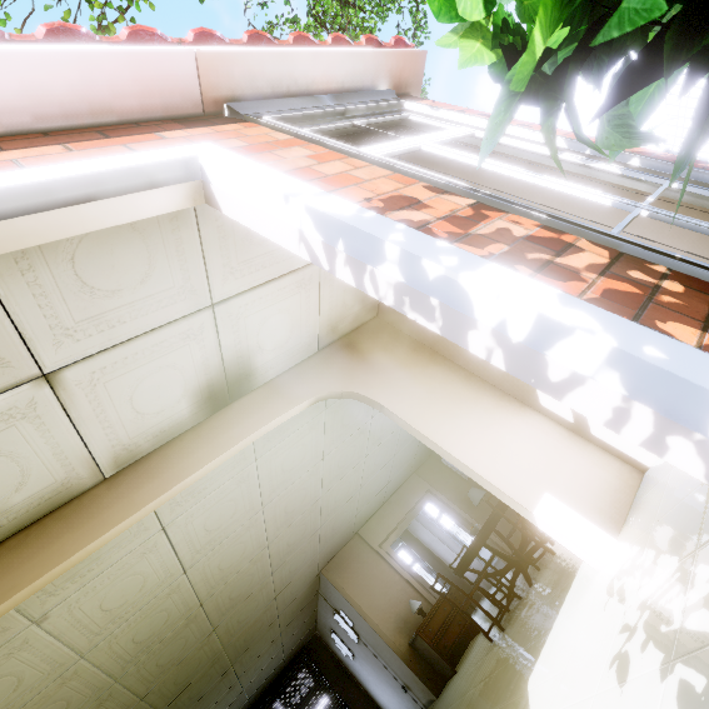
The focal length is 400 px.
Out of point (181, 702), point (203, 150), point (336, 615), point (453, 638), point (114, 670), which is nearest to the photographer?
point (203, 150)

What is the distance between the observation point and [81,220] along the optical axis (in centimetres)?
130

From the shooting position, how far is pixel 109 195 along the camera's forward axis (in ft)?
4.36

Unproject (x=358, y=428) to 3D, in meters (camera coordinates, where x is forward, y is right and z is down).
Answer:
(5.79, 0.05, 1.06)

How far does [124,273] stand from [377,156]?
57.8 inches

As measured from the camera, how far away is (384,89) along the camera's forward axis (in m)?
2.94

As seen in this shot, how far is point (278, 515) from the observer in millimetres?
5249

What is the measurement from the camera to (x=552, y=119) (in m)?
0.99

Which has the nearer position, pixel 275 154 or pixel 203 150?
pixel 203 150

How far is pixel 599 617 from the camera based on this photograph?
2.16 m

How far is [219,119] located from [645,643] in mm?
2998

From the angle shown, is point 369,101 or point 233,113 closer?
point 233,113

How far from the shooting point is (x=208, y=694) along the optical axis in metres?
6.70

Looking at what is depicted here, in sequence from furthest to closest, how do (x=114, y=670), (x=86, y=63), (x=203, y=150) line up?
(x=114, y=670) > (x=86, y=63) > (x=203, y=150)

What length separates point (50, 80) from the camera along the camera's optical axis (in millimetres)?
1595

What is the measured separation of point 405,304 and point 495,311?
0.83 ft

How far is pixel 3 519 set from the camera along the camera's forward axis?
235 cm

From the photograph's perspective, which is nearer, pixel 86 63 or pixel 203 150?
pixel 203 150

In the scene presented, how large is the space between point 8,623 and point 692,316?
421 centimetres

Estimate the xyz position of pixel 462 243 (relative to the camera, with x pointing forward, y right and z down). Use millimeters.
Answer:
(1162, 313, -325)

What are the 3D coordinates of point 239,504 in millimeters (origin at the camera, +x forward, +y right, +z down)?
(4366, -1250, 1625)

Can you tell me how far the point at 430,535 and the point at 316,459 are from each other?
833 cm

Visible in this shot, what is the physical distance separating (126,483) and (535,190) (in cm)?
347
